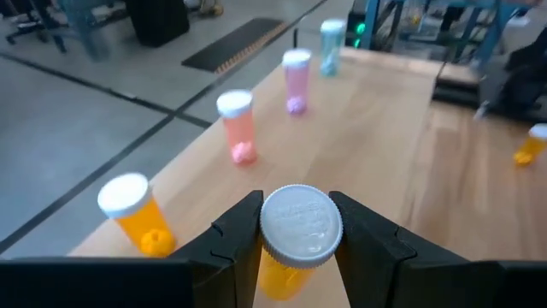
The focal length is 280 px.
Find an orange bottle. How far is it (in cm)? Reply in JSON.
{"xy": [126, 200], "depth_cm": 14.7}
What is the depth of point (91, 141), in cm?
182.8
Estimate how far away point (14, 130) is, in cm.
196.0
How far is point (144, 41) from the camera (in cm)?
294.3
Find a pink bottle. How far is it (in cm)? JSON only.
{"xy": [234, 102], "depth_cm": 21.7}
